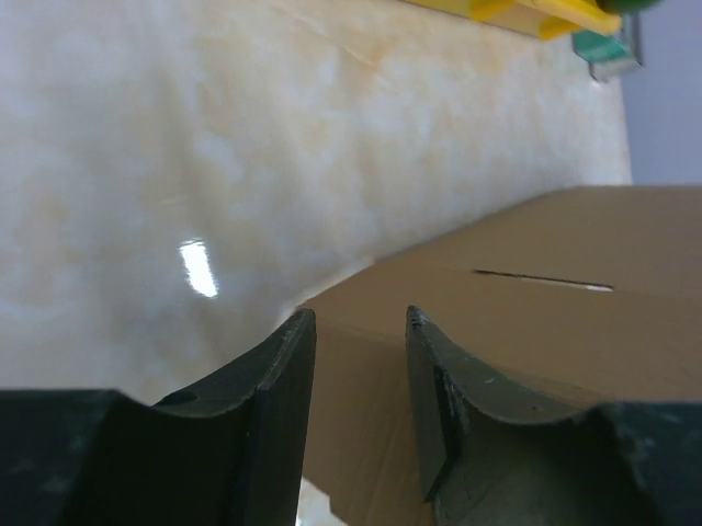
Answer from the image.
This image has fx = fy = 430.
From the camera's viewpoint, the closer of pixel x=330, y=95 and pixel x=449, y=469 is pixel x=449, y=469.
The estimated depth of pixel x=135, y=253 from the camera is 0.161 m.
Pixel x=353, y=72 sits 0.242 m from the camera.
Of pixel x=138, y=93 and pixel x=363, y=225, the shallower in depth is pixel x=138, y=93.
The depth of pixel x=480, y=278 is 0.189 m.
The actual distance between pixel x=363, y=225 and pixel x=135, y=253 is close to 0.123 m.
